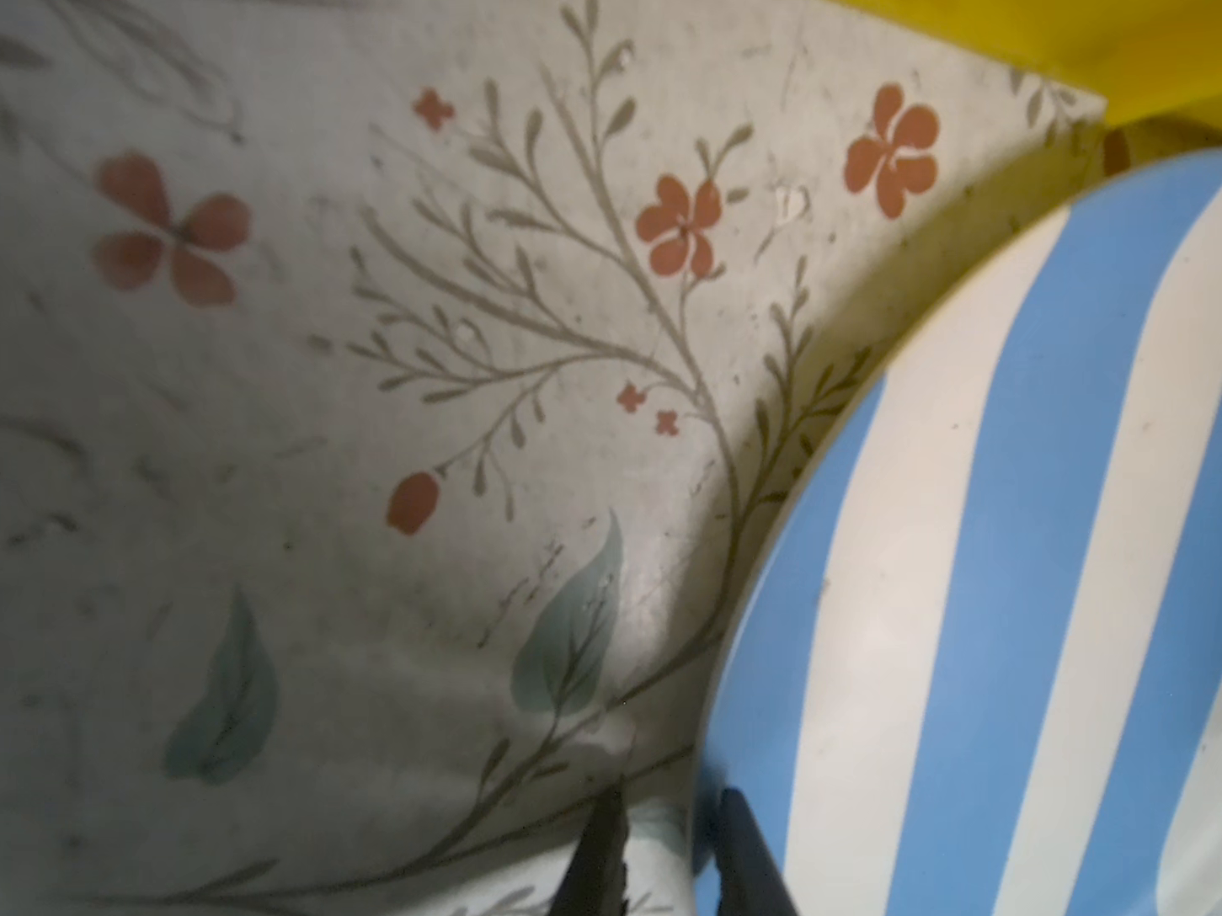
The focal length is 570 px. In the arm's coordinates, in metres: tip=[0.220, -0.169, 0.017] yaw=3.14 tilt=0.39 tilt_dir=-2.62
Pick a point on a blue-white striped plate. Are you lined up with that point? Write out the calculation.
Blue-white striped plate: at (1071, 599)
Spot straight below the gripper: (644, 791)
Offset right in the image ≈ 0.091 m
Offset up in the image ≈ 0.024 m
Image right, in the arm's axes = (cos(yaw), sin(yaw)) = (cos(3.14), sin(3.14)) = (-1.000, 0.002)
Image up, in the arm's axes = (-sin(yaw), cos(yaw)) = (-0.002, -1.000)
Move = offset right · image right + offset up · image up = 0.091 · (-1.000, 0.002) + 0.024 · (-0.002, -1.000) = (-0.091, -0.024) m
New position = tip + move = (0.220, -0.169) + (-0.091, -0.024) = (0.129, -0.193) m
Length of the move = √((-0.091)² + (-0.024)²) = 0.094 m
Lined up (within 0.02 m)? 0.094 ≥ 0.02, so no
